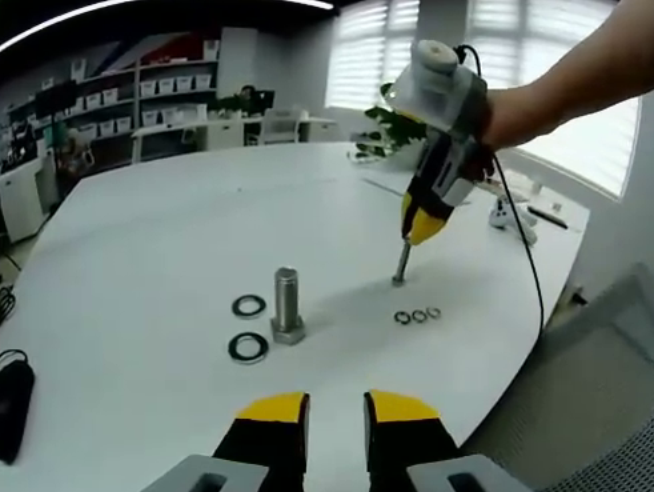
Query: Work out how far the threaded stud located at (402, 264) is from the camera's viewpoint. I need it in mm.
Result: 328 mm
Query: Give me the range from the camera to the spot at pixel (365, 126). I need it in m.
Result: 3.309 m
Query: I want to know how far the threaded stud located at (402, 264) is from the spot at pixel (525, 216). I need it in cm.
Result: 47.1 cm
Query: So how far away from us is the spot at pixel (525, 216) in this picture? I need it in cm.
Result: 56.6 cm
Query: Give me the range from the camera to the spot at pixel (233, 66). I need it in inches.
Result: 155.8 in
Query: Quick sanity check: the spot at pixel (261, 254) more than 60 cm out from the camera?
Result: no
